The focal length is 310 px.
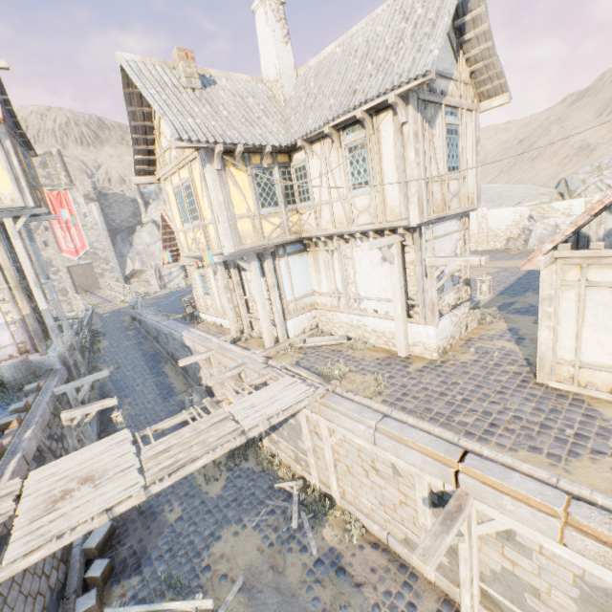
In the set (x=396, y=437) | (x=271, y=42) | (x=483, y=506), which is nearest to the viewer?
(x=483, y=506)

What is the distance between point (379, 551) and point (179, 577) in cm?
496

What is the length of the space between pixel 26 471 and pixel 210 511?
4.90 meters

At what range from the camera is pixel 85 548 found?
27.3ft

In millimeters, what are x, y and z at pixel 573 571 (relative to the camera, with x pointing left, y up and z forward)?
(-3825, -3797, 4379)

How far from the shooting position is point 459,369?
836cm

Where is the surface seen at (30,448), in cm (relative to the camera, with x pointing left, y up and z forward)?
(756, -392, 838)

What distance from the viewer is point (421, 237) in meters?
8.50

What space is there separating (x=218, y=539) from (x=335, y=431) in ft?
14.5

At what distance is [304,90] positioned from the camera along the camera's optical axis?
35.1ft

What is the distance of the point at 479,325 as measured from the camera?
10.9 metres

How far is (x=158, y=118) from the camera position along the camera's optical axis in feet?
33.0

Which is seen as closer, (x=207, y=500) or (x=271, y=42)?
(x=207, y=500)

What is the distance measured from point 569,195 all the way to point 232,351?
2520cm

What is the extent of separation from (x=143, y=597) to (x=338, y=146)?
1257 cm

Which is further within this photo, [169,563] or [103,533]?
[103,533]

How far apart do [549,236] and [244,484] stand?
2410 centimetres

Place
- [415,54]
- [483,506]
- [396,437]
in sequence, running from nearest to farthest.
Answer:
[483,506], [396,437], [415,54]

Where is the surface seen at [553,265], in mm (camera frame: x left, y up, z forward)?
(-5159, 848, 6387)

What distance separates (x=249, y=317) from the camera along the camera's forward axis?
13.7 metres

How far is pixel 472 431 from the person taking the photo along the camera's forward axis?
611cm

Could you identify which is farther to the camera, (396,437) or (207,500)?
(207,500)

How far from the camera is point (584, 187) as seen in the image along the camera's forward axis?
20.5m
